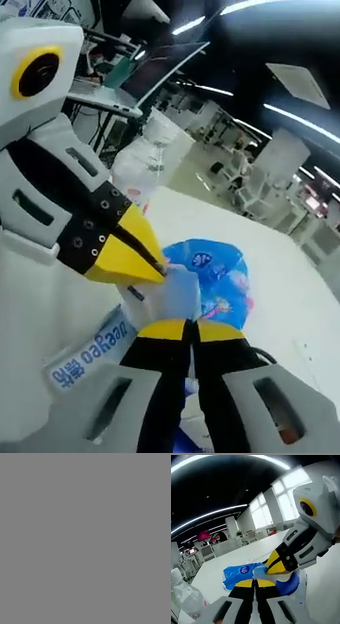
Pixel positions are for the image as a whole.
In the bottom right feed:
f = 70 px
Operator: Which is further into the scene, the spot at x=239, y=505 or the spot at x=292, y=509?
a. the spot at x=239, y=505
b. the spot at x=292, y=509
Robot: a. the spot at x=239, y=505
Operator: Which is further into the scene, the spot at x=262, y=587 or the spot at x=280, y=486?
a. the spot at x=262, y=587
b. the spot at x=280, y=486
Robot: b. the spot at x=280, y=486
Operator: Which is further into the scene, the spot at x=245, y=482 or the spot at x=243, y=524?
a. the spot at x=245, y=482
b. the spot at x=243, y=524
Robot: b. the spot at x=243, y=524
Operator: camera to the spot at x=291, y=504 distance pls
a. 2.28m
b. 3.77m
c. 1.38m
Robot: a. 2.28m
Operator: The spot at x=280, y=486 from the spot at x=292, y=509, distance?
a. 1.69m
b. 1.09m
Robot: b. 1.09m
